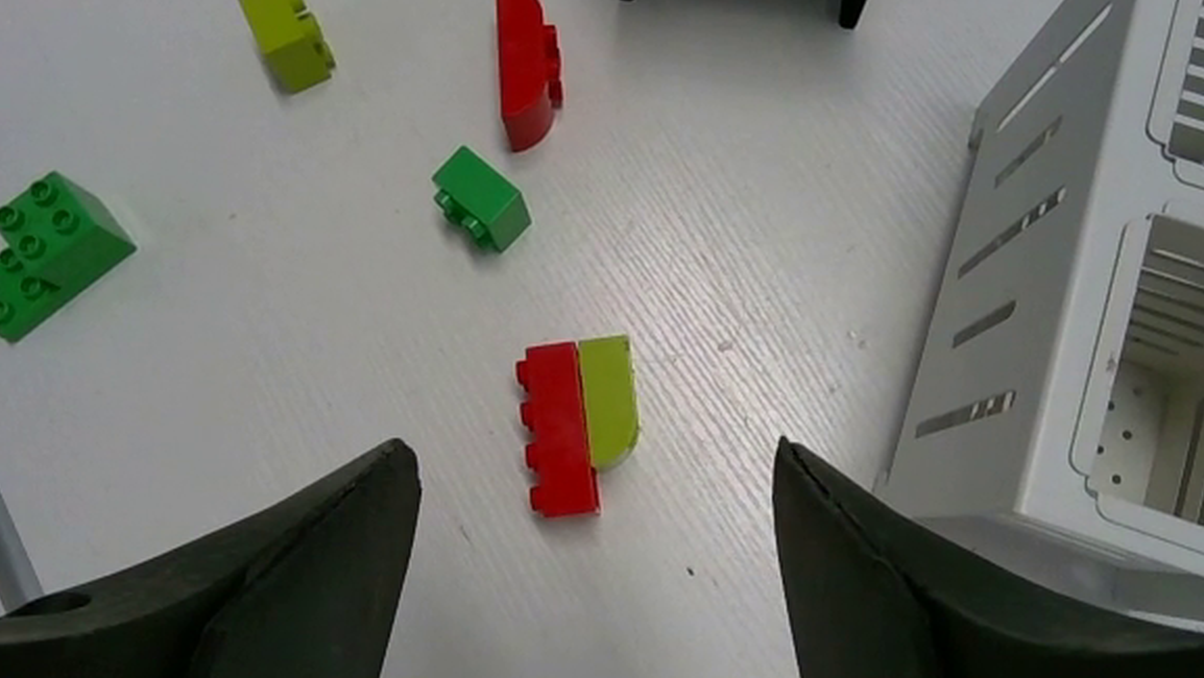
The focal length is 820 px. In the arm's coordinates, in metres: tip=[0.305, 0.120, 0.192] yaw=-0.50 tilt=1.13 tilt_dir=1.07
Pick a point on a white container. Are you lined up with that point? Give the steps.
White container: at (1129, 276)
Going straight down, the gripper lands at: (611, 520)
Error right in the picture ≈ 0.132 m
Error up in the picture ≈ 0.054 m
Picture right, in the arm's axes = (cos(yaw), sin(yaw)) = (cos(-0.50), sin(-0.50)) = (0.878, -0.479)
Picture up, in the arm's axes = (-sin(yaw), cos(yaw)) = (0.479, 0.878)
Move = error right × picture right + error up × picture up = 0.132 × (0.878, -0.479) + 0.054 × (0.479, 0.878) = (0.142, -0.016) m
Target = tip + move = (0.305, 0.120) + (0.142, -0.016) = (0.447, 0.104) m
Length of the move = √(0.142² + (-0.016)²) = 0.143 m
Lined up (within 0.02 m)? 0.143 ≥ 0.02, so no
